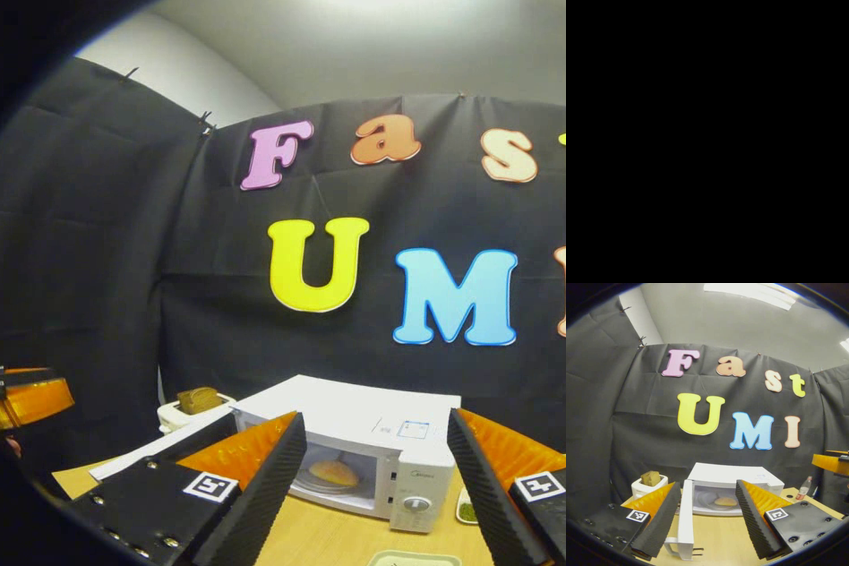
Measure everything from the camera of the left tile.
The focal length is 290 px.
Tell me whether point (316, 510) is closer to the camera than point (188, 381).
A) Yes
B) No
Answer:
A
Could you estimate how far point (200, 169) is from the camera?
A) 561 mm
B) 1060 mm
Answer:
B
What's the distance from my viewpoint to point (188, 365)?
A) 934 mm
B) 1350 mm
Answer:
A
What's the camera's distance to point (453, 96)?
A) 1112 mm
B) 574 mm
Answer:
B
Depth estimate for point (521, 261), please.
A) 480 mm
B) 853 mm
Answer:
A
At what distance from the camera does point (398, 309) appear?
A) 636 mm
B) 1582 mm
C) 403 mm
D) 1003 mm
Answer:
A
